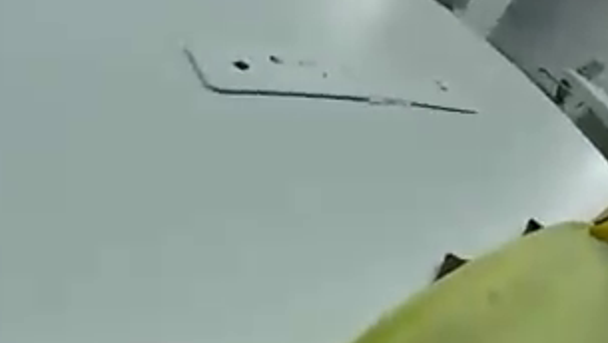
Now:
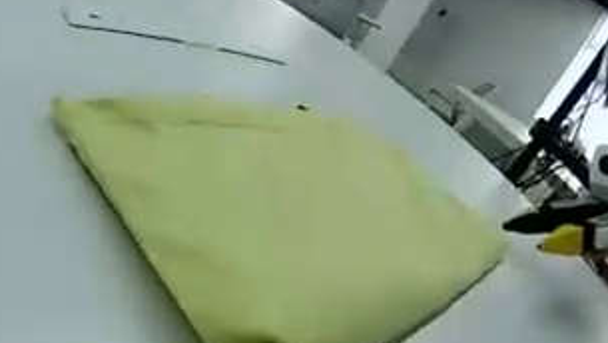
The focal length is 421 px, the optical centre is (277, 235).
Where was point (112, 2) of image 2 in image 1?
[252, 23]
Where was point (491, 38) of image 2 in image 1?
[592, 12]
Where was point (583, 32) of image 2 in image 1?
out of view
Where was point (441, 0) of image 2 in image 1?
out of view
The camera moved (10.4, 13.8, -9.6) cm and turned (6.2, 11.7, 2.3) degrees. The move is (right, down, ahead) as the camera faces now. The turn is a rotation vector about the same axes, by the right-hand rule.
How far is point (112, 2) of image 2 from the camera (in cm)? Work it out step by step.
Match in image 1: (252, 23)
Lens distortion: too large to triangulate
Estimated depth ≈ 41.8 cm
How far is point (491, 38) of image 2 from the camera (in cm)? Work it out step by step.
Match in image 1: (592, 12)
Lens distortion: too large to triangulate
Estimated depth ≈ 398.7 cm
